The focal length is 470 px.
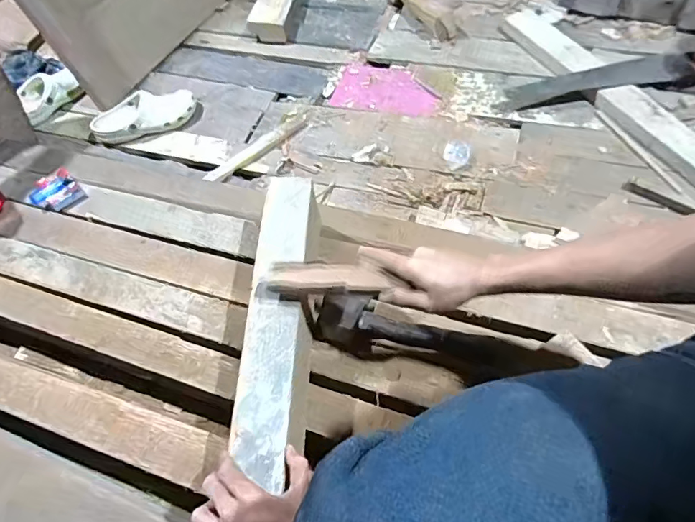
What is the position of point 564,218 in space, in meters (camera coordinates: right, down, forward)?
(0.462, -0.091, 0.992)

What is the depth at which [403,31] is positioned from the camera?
148.4 centimetres

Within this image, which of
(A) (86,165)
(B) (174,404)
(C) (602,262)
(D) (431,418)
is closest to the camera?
(D) (431,418)

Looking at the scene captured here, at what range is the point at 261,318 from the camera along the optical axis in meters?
0.628

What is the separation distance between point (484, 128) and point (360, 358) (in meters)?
0.766

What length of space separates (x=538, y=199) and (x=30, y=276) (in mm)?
1035

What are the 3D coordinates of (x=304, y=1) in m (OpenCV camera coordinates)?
(-0.157, -0.937, 1.684)

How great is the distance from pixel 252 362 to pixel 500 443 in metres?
0.398

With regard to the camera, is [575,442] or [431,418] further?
[431,418]

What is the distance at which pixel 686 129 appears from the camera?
1.113m

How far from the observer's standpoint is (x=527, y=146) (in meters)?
1.146

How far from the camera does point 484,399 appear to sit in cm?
29.7

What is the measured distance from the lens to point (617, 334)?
0.709m

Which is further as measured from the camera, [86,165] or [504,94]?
[504,94]

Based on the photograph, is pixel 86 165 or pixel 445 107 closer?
pixel 86 165

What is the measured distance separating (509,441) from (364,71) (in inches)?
52.04

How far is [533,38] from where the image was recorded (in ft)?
4.562

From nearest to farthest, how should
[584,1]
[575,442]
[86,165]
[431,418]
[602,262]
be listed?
[575,442], [431,418], [602,262], [86,165], [584,1]

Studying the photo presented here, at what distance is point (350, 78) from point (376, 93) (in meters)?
0.112

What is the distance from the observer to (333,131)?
124.2 centimetres

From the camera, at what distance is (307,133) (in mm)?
1245

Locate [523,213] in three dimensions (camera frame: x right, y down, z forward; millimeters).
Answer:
(381, -104, 1013)

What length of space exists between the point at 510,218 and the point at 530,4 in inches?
37.40
